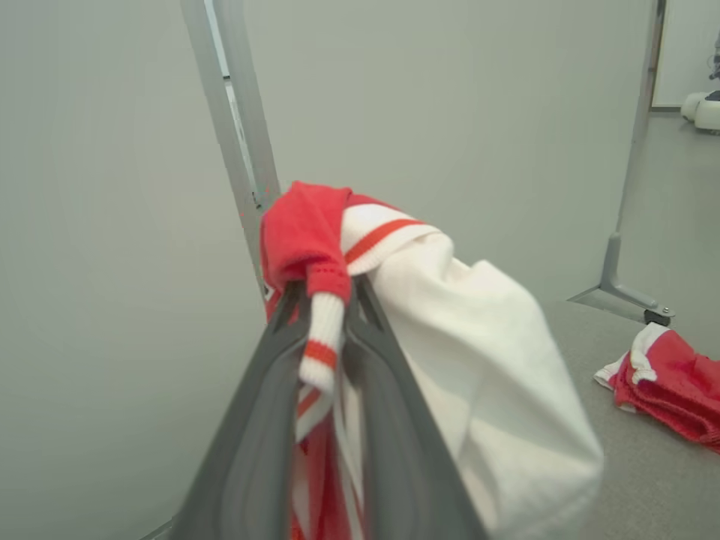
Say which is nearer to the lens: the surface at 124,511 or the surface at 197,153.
surface at 197,153
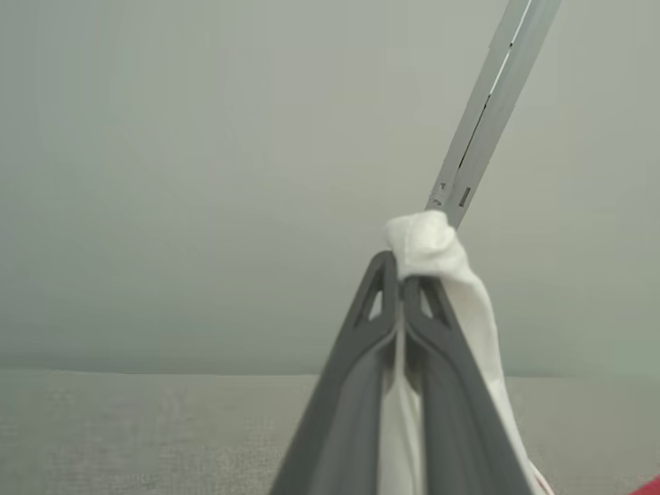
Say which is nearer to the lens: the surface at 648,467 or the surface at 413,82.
surface at 648,467
